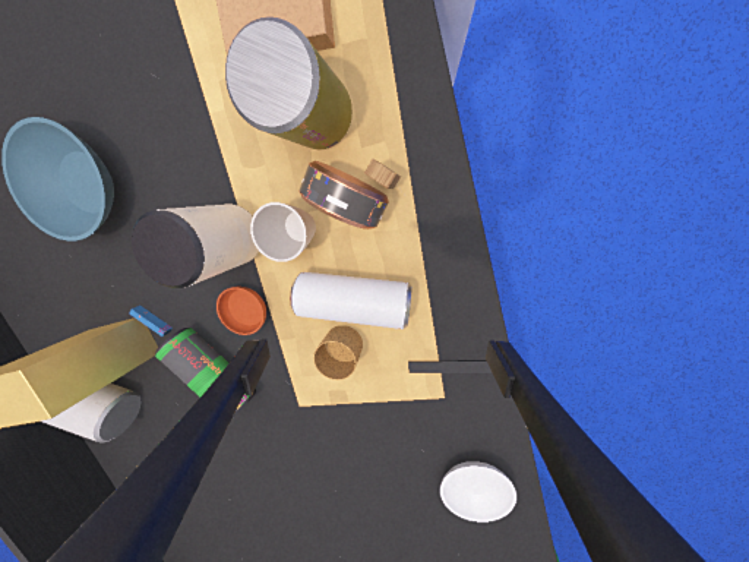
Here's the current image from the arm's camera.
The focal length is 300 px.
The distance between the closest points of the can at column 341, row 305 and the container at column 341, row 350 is 2.0 cm.
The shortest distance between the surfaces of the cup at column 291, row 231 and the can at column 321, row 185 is 1.6 cm.
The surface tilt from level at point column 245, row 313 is 0°.
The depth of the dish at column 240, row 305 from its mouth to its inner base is 1.4 cm.
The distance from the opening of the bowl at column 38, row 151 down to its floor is 3.5 cm.
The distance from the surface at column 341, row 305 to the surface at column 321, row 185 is 12.7 cm.
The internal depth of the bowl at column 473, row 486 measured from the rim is 2.2 cm.
